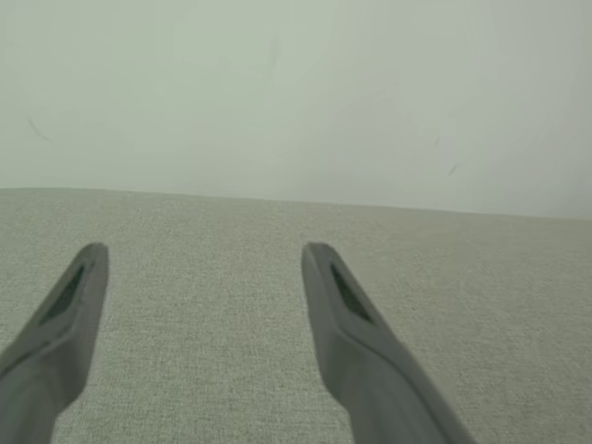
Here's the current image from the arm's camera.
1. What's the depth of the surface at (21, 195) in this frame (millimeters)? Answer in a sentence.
From where the picture was taken, the surface at (21, 195) is about 431 mm away.
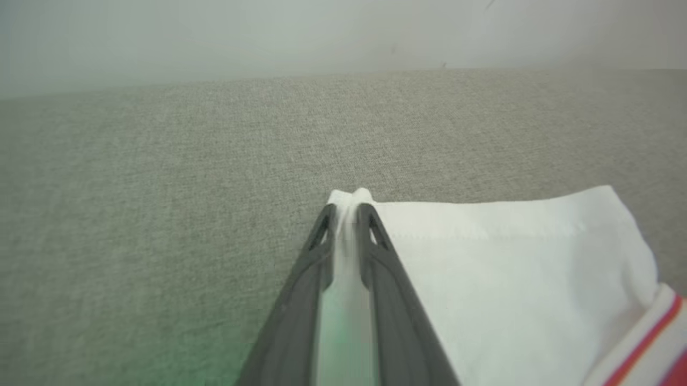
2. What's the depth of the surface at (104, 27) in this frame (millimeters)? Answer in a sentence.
From where the picture was taken, the surface at (104, 27) is about 197 mm away.
